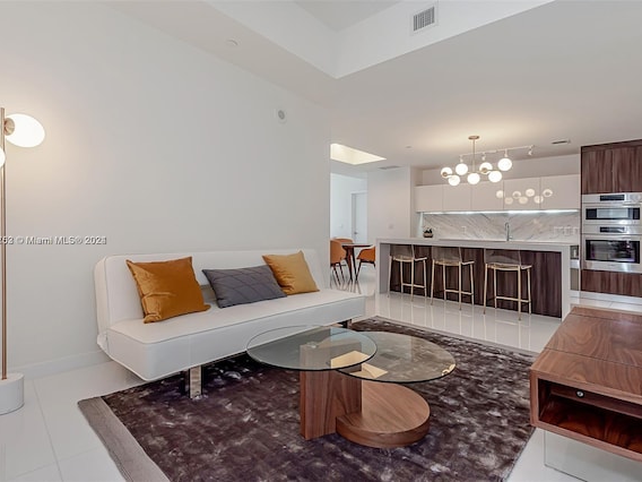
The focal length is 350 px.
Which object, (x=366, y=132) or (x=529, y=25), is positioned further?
(x=366, y=132)

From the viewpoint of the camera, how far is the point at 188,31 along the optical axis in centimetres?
306

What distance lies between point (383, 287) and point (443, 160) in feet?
10.4

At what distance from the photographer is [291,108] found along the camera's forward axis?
4.26 m

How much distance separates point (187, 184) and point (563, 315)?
4.53 meters

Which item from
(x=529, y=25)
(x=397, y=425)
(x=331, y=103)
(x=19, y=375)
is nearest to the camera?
(x=397, y=425)

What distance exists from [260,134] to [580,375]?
351 cm

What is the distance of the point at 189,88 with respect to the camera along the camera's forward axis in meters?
3.31

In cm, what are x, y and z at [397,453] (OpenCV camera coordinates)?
(36, 101, 167)

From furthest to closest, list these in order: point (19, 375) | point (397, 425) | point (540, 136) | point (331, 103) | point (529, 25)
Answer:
point (540, 136)
point (331, 103)
point (529, 25)
point (19, 375)
point (397, 425)

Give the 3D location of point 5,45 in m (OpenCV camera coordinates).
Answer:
(-2.14, -1.32, 2.40)

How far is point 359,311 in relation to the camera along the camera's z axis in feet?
11.5

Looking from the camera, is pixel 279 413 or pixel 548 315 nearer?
pixel 279 413

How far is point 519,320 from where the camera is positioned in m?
4.21

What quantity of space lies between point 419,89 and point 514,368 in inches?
115

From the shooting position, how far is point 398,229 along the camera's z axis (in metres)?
8.07

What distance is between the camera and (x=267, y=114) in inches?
158

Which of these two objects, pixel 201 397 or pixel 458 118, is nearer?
pixel 201 397

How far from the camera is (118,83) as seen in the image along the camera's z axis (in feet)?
9.44

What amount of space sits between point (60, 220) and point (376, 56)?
3.02 m

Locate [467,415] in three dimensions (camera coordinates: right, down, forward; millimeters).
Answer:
(842, 1004, 2016)

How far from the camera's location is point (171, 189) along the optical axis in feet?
10.5

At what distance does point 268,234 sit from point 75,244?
1.88 meters
